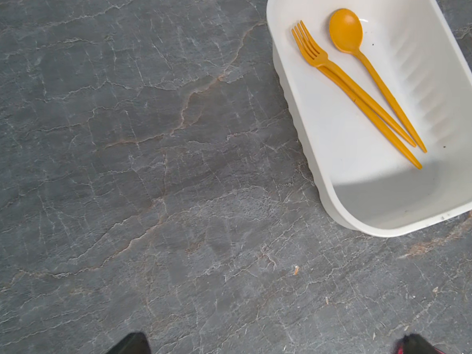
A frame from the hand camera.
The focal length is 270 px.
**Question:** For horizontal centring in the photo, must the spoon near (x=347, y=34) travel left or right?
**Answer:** left

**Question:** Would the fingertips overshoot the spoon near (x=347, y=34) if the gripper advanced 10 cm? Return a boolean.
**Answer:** false

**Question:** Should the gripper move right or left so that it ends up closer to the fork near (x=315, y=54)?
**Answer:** right

